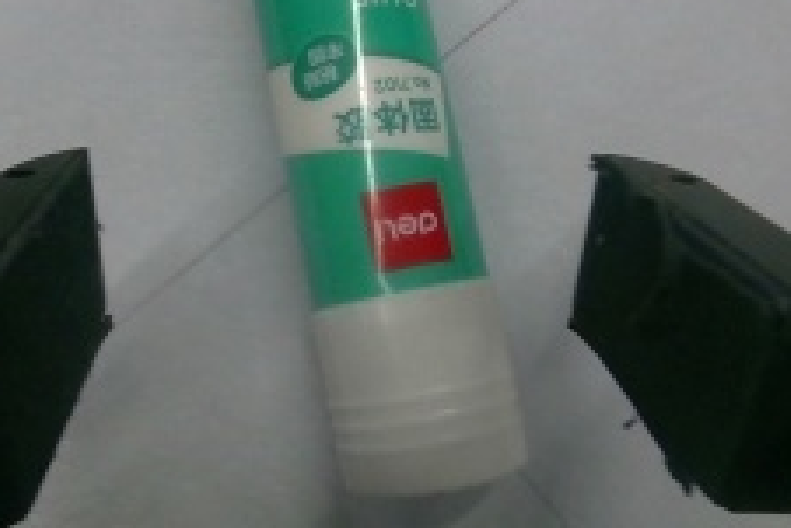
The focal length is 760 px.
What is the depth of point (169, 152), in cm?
12.4
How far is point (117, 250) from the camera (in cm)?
12.4
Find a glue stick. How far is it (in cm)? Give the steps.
Location: (407, 323)
Opposite edges: (292, 182), (461, 151)
Span in pixels = sqrt((461 - 292)^2 + (182 - 151)^2) = 172 px
True span: about 2.3 cm
Depth = focal length * true span / span in pixels = 760 * 2.3 / 172 = 10.2 cm
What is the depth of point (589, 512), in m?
0.114
